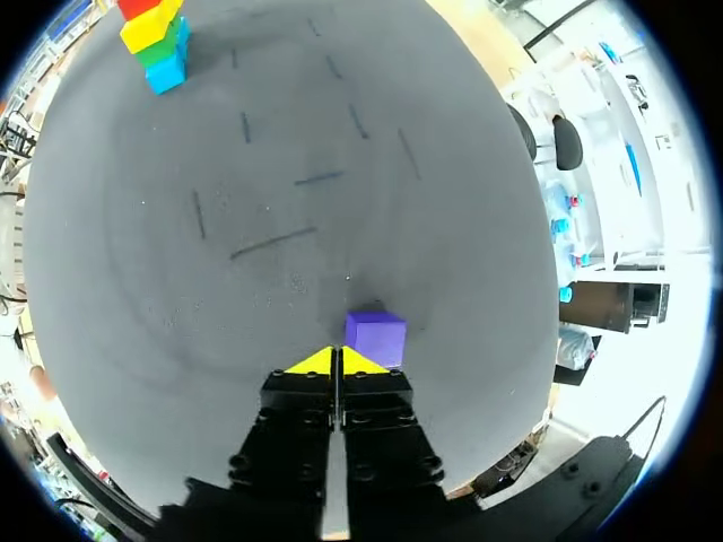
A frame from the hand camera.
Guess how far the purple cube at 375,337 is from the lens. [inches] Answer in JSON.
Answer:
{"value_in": 5}
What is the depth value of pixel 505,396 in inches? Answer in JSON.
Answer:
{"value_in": 8}
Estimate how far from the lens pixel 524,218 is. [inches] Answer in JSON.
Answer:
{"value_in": 8}
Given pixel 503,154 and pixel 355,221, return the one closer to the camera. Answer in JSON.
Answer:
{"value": "pixel 355,221"}
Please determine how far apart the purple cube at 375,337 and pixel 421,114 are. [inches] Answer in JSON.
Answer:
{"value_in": 7}
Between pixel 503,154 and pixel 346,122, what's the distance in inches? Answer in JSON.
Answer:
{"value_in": 7}
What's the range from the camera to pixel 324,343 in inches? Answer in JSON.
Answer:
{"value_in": 6}
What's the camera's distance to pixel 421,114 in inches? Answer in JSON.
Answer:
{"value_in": 7}
